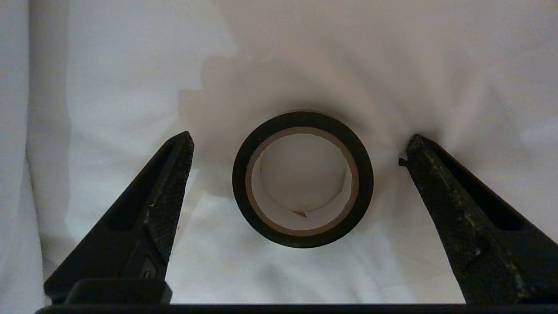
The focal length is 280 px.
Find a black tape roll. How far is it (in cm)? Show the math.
Location: (305, 122)
Edges: (236, 201), (368, 157)
Size in the image = sqrt((368 - 236)**2 + (201 - 157)**2) = 139 px
Real size ~ 5.3 cm
Depth = focal length * real size / size in the image = 280 * 5.3 / 139 = 10.7 cm
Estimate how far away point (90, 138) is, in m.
0.143
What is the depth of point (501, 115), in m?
0.099
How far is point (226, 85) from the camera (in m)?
0.120
